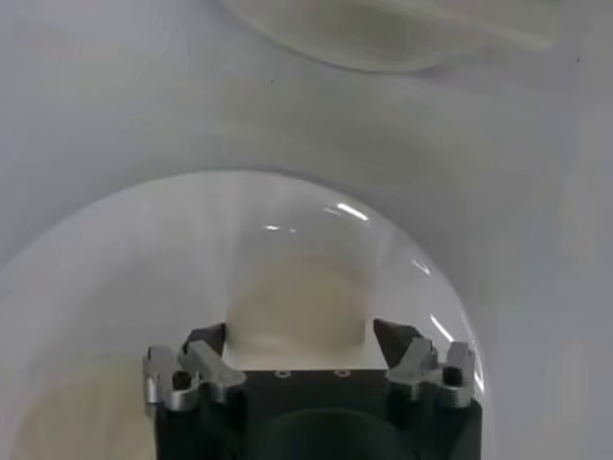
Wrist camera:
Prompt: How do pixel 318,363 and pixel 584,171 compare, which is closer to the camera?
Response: pixel 318,363

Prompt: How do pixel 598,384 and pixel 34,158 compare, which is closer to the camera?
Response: pixel 34,158

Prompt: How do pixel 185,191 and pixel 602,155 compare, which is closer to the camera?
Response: pixel 185,191

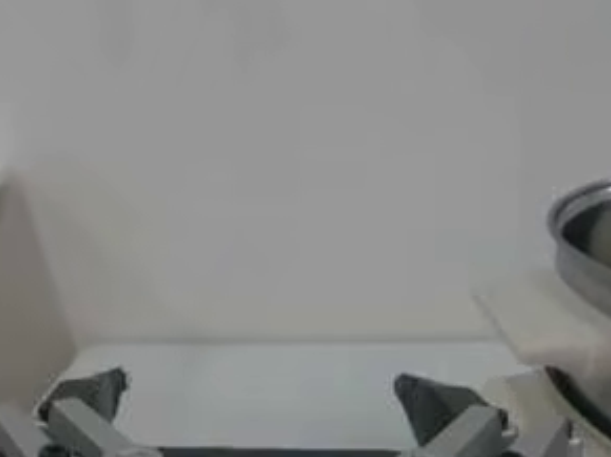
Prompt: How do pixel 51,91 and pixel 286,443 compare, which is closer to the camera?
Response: pixel 286,443

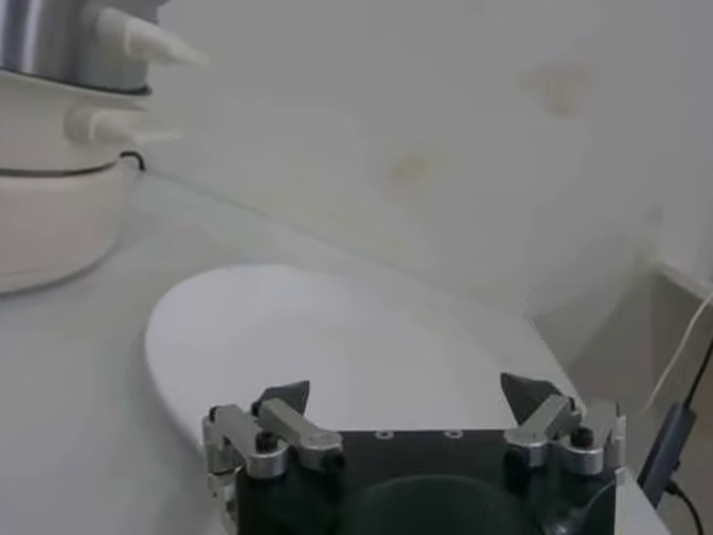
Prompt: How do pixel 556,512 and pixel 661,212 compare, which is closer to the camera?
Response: pixel 556,512

